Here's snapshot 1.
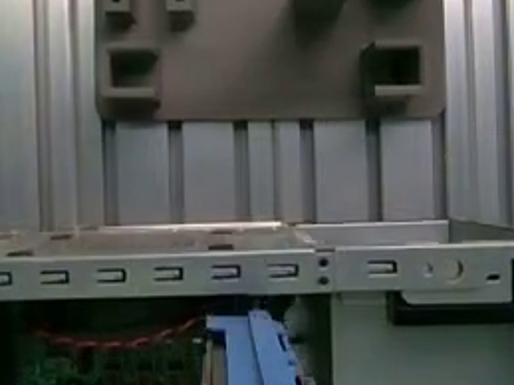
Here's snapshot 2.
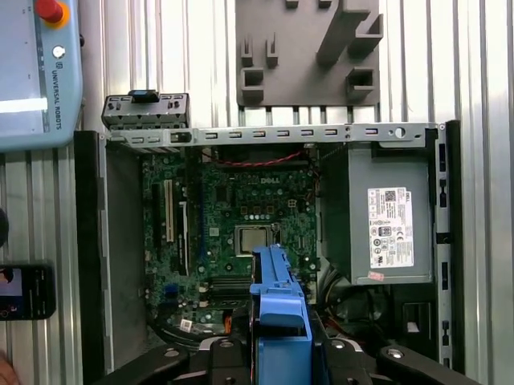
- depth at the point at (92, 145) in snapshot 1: 46.8 cm.
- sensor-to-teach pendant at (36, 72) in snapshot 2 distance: 42.5 cm.
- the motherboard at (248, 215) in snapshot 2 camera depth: 44.4 cm.
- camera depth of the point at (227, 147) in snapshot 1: 47.1 cm.
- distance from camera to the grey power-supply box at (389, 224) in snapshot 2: 30.6 cm.
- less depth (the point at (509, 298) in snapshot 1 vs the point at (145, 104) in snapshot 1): The point at (509, 298) in snapshot 1.
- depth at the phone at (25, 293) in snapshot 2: 45.2 cm.
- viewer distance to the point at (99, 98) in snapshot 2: 46.3 cm.
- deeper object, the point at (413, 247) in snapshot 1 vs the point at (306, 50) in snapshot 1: The point at (306, 50) in snapshot 1.
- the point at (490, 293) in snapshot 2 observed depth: 46.6 cm.
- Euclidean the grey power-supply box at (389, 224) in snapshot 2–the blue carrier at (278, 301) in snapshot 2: 21.4 cm.
